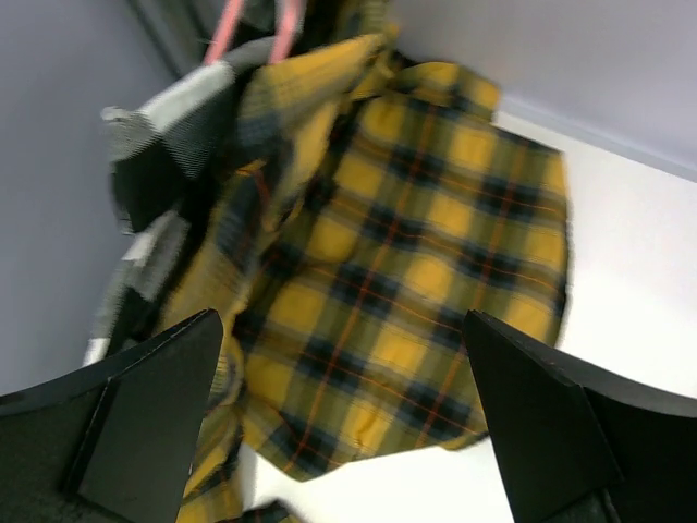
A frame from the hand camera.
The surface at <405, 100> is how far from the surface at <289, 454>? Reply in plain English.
The surface at <405, 100> lies at a distance from the surface at <289, 454> of about 48.1 cm.
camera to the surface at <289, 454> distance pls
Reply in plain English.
The distance between the lens and the surface at <289, 454> is 48.1 cm.
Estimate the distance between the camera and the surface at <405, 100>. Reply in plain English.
The scene depth at the surface at <405, 100> is 59.0 cm.
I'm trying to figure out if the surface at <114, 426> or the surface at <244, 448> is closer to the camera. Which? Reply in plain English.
The surface at <114, 426> and the surface at <244, 448> differ in depth, and the closer of them is the surface at <114, 426>.
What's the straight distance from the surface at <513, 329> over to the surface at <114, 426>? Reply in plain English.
Taking depth into account, the surface at <513, 329> and the surface at <114, 426> are 10.3 cm apart.
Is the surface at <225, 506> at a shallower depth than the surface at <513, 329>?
No
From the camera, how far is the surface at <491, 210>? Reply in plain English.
The z-distance from the camera to the surface at <491, 210> is 58.0 cm.
